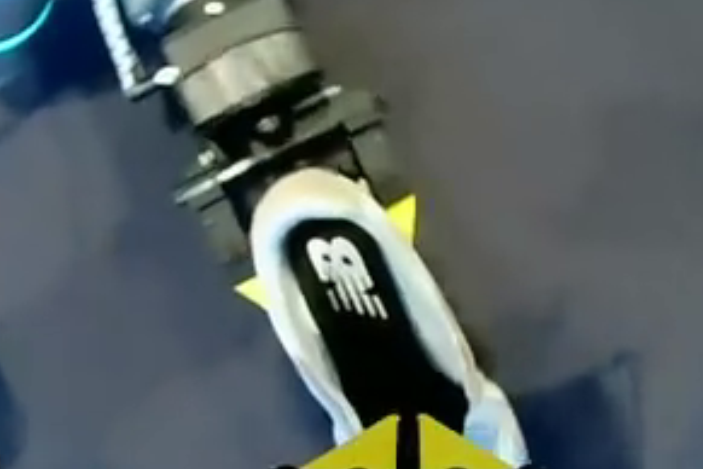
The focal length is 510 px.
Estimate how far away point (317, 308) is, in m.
0.306
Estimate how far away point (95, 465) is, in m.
0.323
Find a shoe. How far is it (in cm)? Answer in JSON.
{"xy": [363, 320], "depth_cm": 30.7}
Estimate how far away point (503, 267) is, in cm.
35.4
